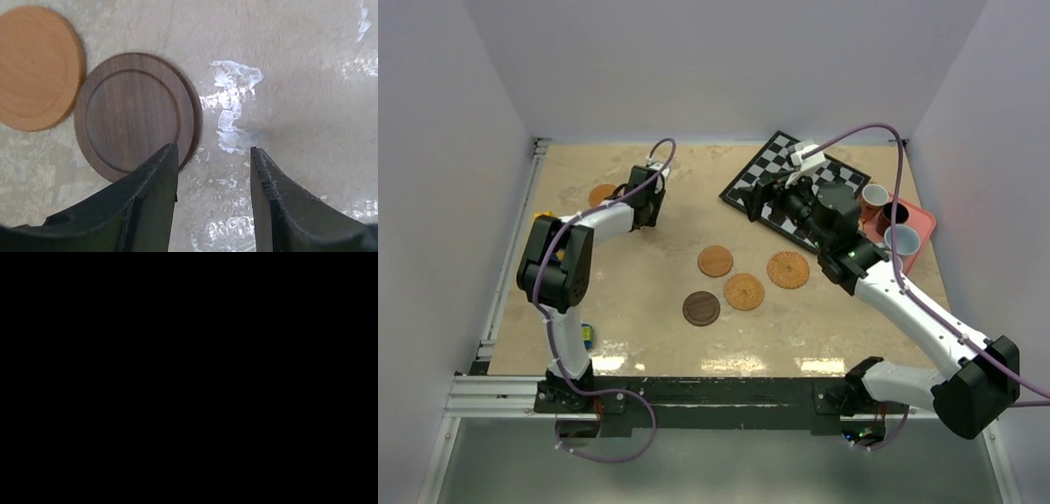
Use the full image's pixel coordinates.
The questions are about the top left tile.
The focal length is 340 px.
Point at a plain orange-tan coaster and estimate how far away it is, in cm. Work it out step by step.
Pixel: (29, 67)
Endpoints: (31, 5), (31, 131)
Apparent size = 131 - 5 = 126 px
Actual size ≈ 9.0 cm
Depth = focal length · actual size / apparent size = 340 · 9.0 / 126 = 24.3 cm
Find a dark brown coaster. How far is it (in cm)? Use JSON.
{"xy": [135, 115], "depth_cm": 22.2}
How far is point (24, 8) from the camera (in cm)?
24.0
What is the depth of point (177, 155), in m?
0.136
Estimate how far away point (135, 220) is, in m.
0.078
